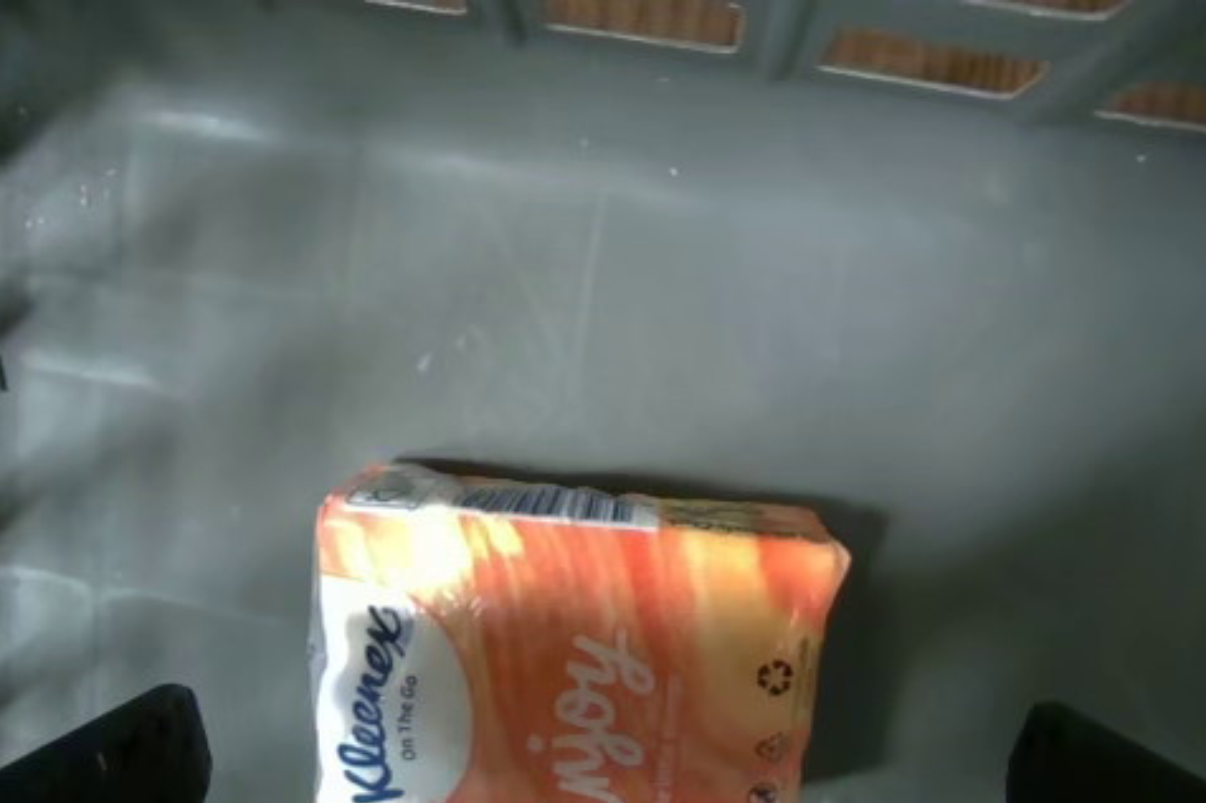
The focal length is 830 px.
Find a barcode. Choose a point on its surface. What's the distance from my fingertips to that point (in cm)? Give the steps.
Where the fingertips would meet: at (607, 749), depth ≈ 9.5 cm
Barcode: at (543, 502), depth ≈ 11.5 cm
Ahead = object depth - fingertip depth = 11.5 - 9.5 = 2.0 cm
Right of the fingertips ≈ -0.9 cm
Down from the fingertips ≈ -2.7 cm
Straight-line distance = √(ahead² + right² + down²) = √(2.0² + (-0.9)² + (-2.7)²) = 3.5 cm
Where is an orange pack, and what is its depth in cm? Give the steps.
Pixel: (566, 634)
Edge pixels: (316, 646), (812, 700)
Span in pixels = √((812 - 316)² + (700 - 646)²) = 499 px
True span ≈ 6.8 cm
Depth = focal length × true span / span in pixels = 830 × 6.8 / 499 = 11.3 cm
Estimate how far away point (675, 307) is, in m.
0.134
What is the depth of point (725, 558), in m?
0.108
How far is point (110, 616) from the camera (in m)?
0.147
